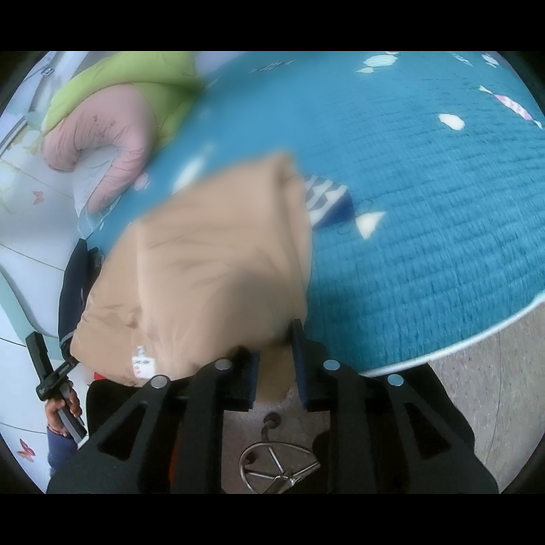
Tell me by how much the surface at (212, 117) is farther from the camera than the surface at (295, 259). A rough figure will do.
10 inches

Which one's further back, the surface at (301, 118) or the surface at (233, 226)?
The surface at (301, 118)

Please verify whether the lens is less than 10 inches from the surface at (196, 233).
Yes

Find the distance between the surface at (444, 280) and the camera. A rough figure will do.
6 inches

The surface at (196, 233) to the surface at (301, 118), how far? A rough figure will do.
10 inches

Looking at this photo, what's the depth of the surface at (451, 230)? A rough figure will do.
6 inches

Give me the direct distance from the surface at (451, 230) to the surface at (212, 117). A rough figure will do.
22 inches

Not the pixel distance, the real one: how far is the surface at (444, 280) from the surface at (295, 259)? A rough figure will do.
5 inches

